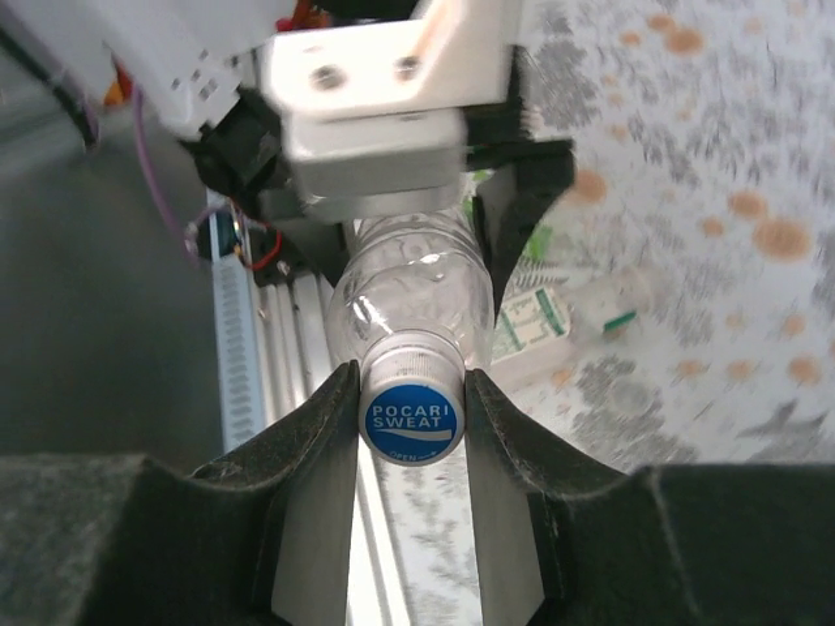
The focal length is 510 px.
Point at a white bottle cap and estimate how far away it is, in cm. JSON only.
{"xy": [412, 368], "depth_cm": 13.2}
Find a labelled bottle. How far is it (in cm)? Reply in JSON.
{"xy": [410, 313], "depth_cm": 15.9}
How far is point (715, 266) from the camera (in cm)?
43.0
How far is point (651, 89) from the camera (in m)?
0.531
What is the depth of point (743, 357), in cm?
39.2
